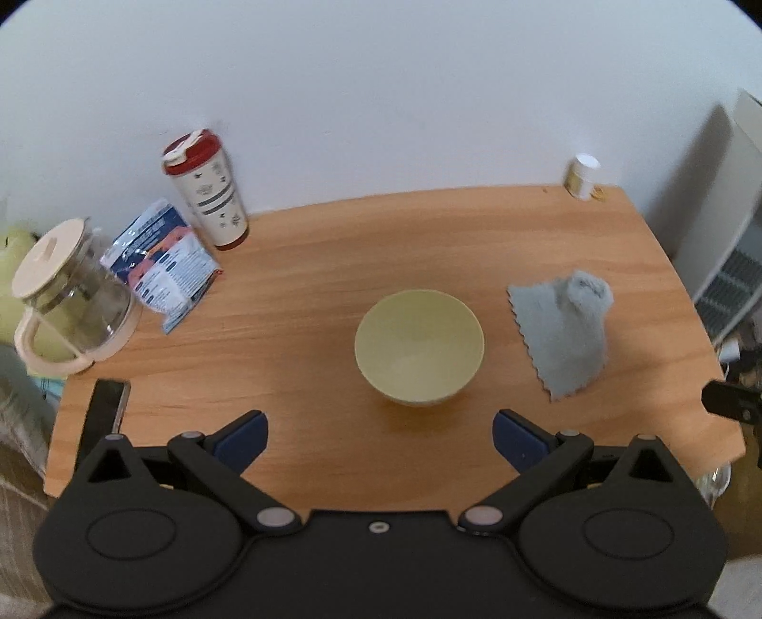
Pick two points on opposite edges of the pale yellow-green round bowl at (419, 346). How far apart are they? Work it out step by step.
Actual size ~ 11.9 cm
Edge pixels: (376, 389), (463, 302)
Apparent size = sqrt((463 - 376)**2 + (389 - 302)**2) = 123 px
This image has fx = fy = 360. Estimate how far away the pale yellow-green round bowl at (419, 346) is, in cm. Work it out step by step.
Depth = focal length * actual size / apparent size = 360 * 11.9 / 123 = 34.8 cm
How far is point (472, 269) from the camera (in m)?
0.448
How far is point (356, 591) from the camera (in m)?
0.041
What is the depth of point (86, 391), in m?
0.409
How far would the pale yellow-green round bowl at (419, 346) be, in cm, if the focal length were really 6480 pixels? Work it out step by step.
Depth = focal length * actual size / apparent size = 6480 * 11.9 / 123 = 626.9 cm
